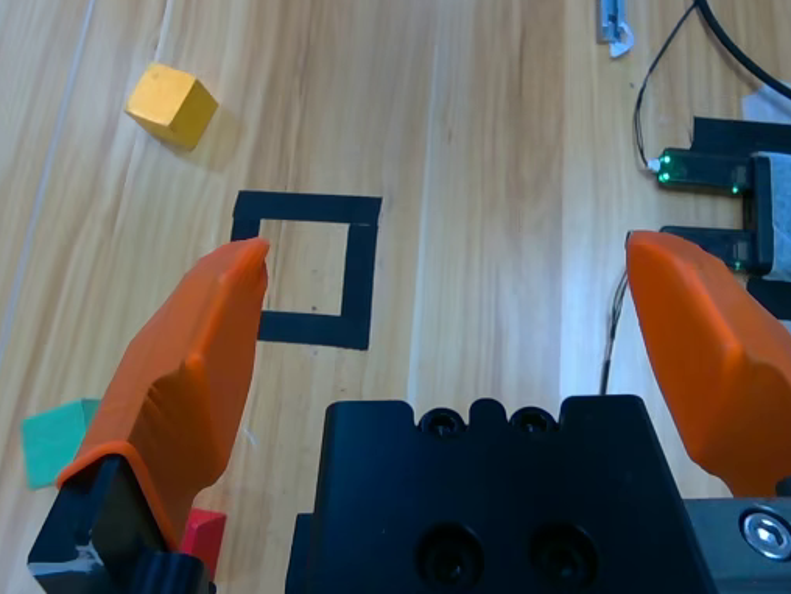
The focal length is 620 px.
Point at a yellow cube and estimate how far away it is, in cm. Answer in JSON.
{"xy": [172, 103], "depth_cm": 41.2}
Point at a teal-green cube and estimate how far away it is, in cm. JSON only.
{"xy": [52, 434], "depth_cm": 35.5}
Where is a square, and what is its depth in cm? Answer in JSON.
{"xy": [344, 329], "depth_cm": 39.3}
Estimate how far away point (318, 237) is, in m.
0.413
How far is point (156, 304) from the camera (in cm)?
41.3
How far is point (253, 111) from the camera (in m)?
0.447
